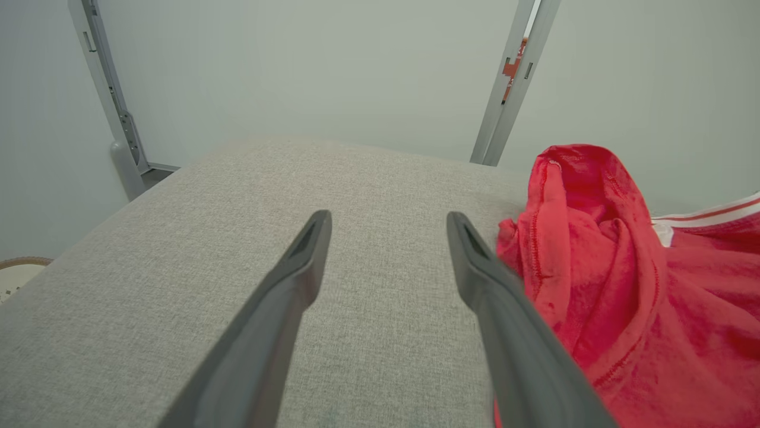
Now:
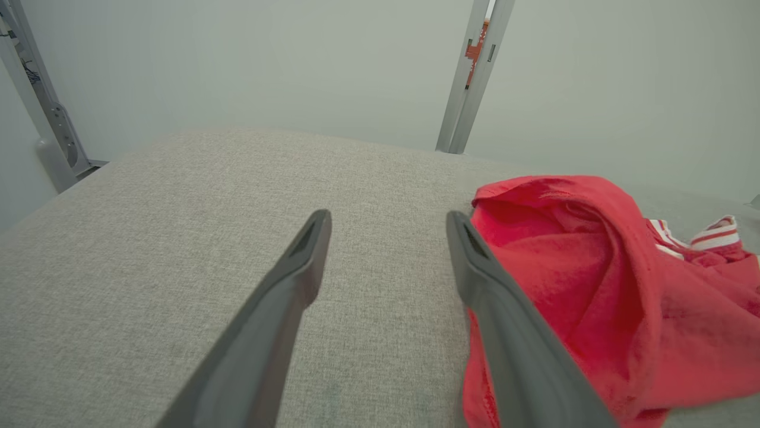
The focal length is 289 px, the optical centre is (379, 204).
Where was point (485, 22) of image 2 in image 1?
[524, 40]
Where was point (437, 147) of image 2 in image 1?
[471, 159]
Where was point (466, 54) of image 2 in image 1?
[504, 72]
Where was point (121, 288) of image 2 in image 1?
[220, 268]
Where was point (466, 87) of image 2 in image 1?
[503, 102]
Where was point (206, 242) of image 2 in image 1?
[285, 234]
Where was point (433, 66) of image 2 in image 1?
[471, 83]
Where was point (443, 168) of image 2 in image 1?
[484, 179]
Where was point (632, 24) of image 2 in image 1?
[671, 43]
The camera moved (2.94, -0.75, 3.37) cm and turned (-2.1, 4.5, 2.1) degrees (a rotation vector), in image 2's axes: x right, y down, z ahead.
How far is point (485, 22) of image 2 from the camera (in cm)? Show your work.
In image 1: (524, 40)
Lens distortion: small
Without the rotation = (524, 40) rotated by (2.1, -4.5, -2.1) degrees = (493, 27)
Shift in x = 493 - 485 = 8 px, too small to triangulate
Depth ≈ 59.3 cm
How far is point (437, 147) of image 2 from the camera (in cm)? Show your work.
In image 1: (471, 159)
Lens distortion: small
Without the rotation = (471, 159) rotated by (2.1, -4.5, -2.1) degrees = (445, 146)
Shift in x = 445 - 437 = 8 px, too small to triangulate
Depth ≈ 74.6 cm
